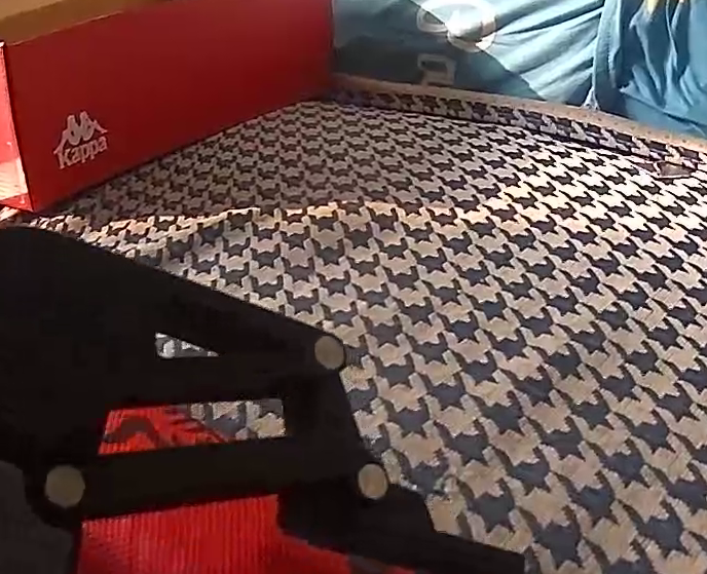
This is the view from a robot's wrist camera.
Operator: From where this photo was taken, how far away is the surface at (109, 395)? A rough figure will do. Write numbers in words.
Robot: Thirteen centimetres
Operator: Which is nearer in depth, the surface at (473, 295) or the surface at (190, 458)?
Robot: The surface at (190, 458)
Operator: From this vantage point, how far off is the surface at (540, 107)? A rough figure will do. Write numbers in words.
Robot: Sixty-one centimetres
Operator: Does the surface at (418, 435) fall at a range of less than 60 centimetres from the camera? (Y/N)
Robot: Y
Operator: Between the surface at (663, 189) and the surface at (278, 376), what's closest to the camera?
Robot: The surface at (278, 376)
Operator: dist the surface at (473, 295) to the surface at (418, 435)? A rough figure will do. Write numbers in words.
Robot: Eleven centimetres
